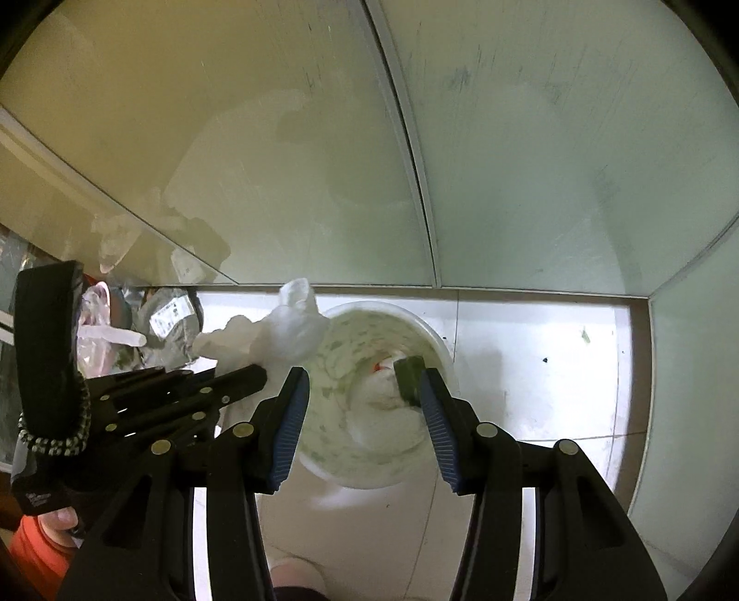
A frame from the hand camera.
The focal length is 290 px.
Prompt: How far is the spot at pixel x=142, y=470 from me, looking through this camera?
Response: The spot at pixel x=142, y=470 sits about 4.8 cm away.

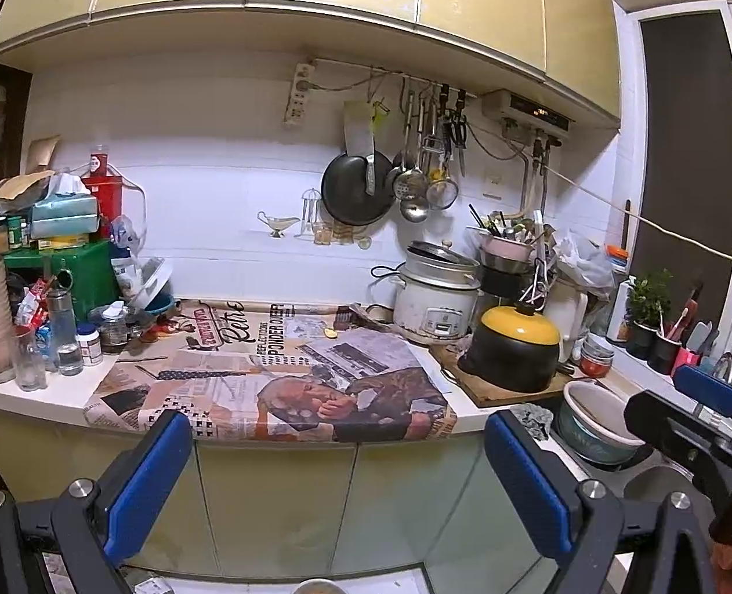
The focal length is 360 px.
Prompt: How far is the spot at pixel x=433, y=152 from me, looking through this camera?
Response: The spot at pixel x=433, y=152 sits about 105.8 cm away.

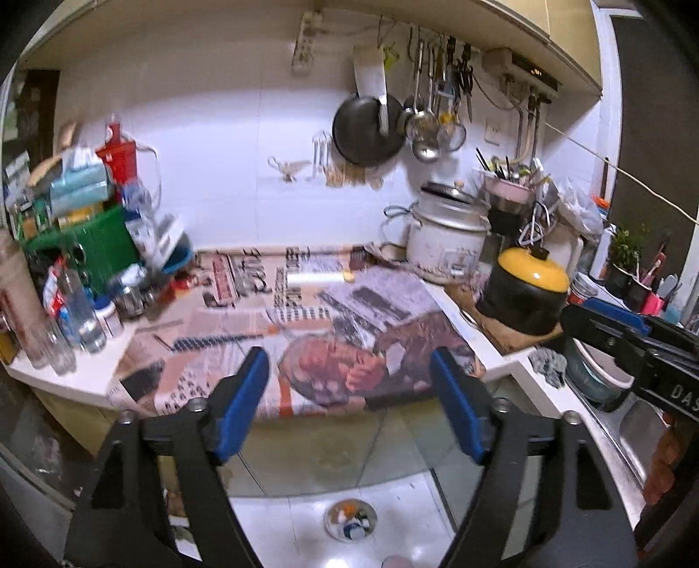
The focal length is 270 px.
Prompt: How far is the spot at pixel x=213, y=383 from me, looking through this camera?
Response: The spot at pixel x=213, y=383 sits about 41.9 cm away.

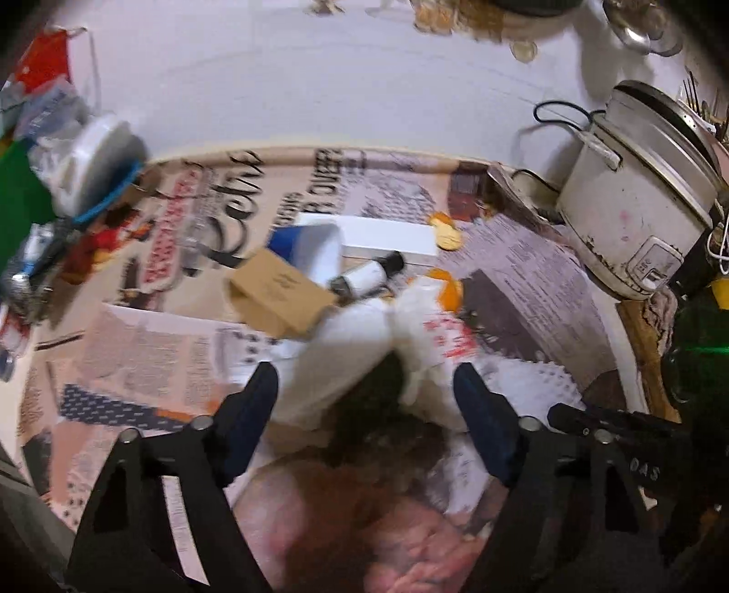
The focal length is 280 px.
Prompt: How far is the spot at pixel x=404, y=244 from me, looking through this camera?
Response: The spot at pixel x=404, y=244 sits about 29.8 cm away.

